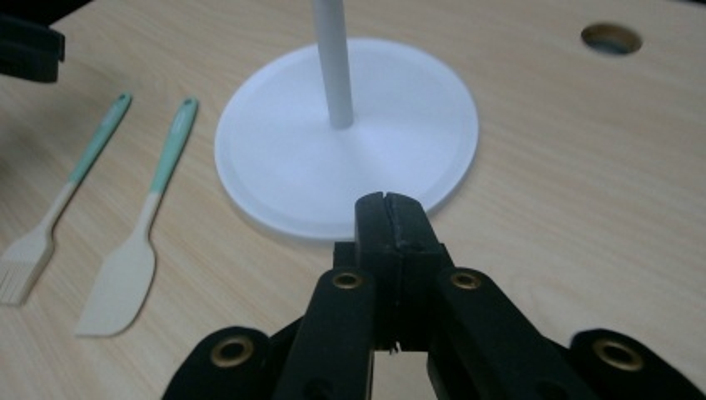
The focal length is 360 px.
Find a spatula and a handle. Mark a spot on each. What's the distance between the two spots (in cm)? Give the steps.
Spatula: at (124, 280), depth: about 24.6 cm
Handle: at (119, 109), depth: about 33.1 cm
Offset in the image plane: about 15.1 cm
Depth offset = 33.1 - 24.6 = 8.5 cm
Straight-line distance = sqrt(offset in the image plane^2 + depth offset^2) = sqrt(15.1^2 + 8.5^2) = 17.3 cm
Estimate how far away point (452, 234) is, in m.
0.240
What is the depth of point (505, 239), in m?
0.235
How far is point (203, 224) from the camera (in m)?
0.265
